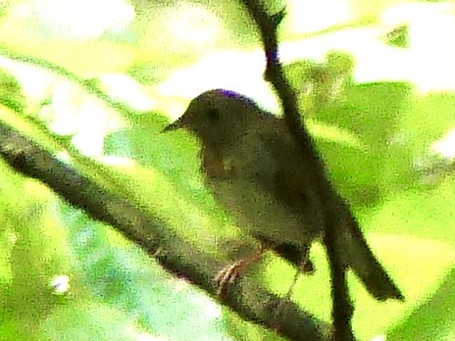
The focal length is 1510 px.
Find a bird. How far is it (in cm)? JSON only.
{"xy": [271, 189], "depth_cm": 69.9}
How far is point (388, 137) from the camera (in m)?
0.734
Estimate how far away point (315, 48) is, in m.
0.748
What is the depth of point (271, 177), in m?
0.699
